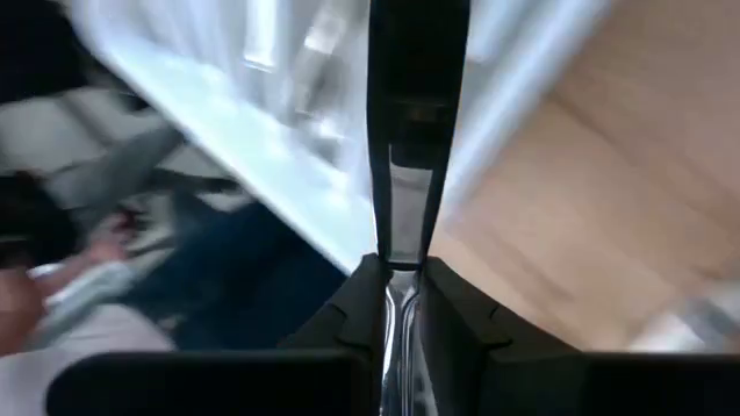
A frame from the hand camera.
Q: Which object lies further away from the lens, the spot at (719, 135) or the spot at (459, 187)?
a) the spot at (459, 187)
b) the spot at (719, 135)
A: a)
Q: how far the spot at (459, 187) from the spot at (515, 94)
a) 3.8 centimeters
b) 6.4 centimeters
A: b)
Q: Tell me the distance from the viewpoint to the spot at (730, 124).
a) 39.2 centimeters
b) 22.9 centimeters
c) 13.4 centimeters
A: c)
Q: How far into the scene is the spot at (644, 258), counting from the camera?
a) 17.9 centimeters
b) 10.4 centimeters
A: a)
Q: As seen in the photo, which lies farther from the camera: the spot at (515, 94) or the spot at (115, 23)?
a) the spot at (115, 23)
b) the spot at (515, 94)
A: a)
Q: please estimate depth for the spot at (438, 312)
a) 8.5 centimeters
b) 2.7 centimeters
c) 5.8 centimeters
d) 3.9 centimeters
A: a)
